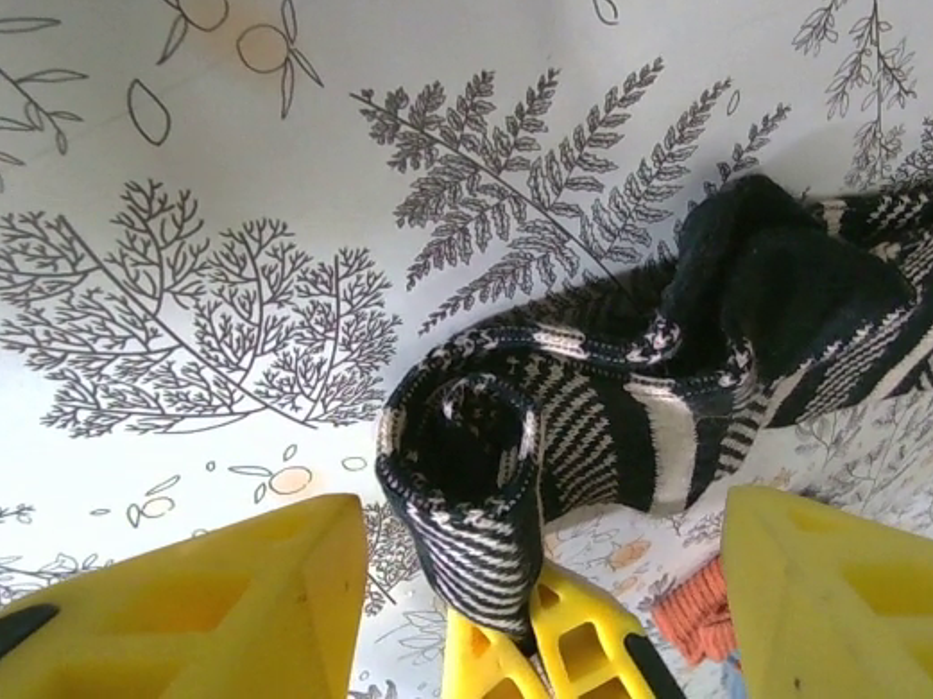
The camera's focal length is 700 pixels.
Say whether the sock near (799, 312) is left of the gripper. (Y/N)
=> N.
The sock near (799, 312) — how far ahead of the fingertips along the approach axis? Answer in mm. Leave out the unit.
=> 61
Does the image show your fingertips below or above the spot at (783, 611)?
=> Above.
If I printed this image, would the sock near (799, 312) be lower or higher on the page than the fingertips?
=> Higher.
